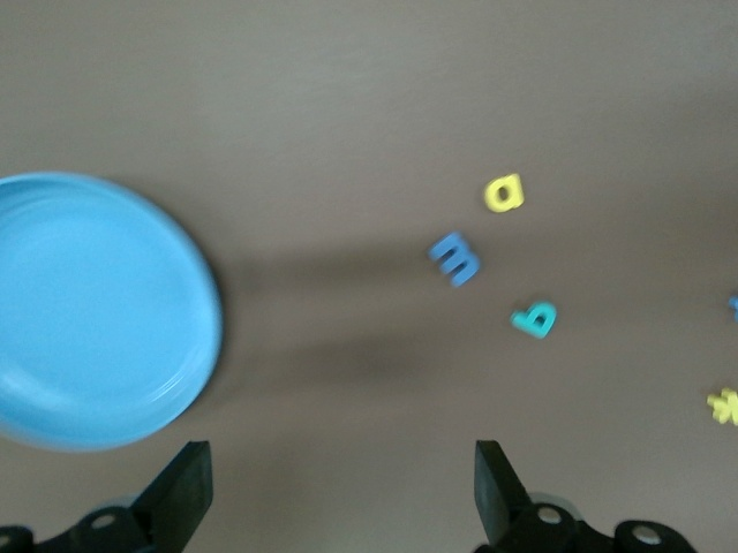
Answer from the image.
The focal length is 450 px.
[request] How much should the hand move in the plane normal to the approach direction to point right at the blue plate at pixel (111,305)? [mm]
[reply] 182 millimetres left / 30 millimetres up
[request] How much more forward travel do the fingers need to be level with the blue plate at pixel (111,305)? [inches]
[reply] 6.5 inches
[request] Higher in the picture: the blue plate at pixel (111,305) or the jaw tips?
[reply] the blue plate at pixel (111,305)
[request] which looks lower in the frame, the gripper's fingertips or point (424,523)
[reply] point (424,523)
